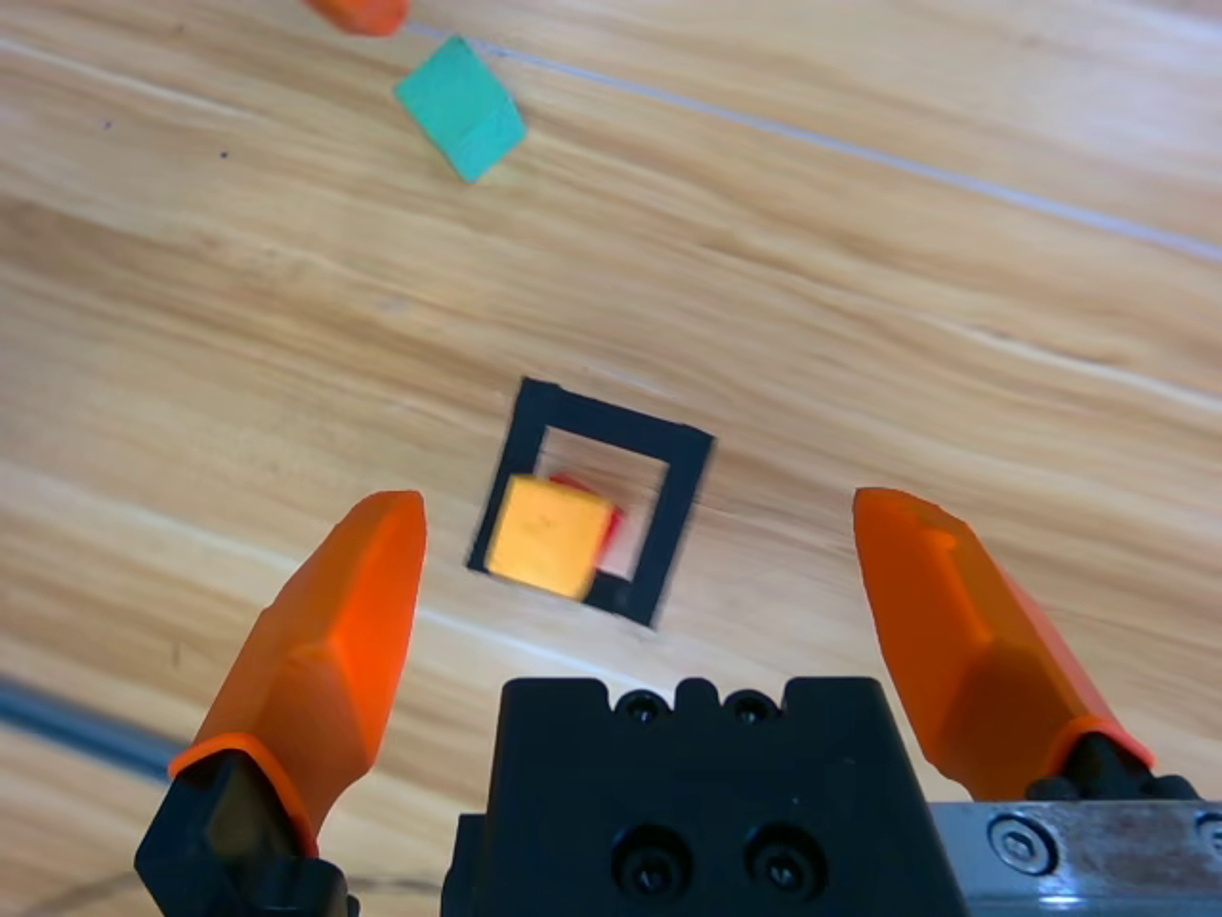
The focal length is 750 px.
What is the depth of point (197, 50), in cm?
39.1
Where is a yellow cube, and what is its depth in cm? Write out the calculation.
Position in the image: (550, 537)
Edges: (498, 518), (603, 553)
Size in the image = sqrt((603 - 498)**2 + (553 - 518)**2) = 111 px
Actual size ~ 4.5 cm
Distance from the camera = focal length * actual size / size in the image = 750 * 4.5 / 111 = 30.4 cm
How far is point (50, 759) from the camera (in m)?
0.41
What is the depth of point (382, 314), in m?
0.39
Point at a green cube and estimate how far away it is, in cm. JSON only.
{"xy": [461, 107], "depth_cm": 33.9}
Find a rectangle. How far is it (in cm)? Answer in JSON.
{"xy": [589, 501], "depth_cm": 30.2}
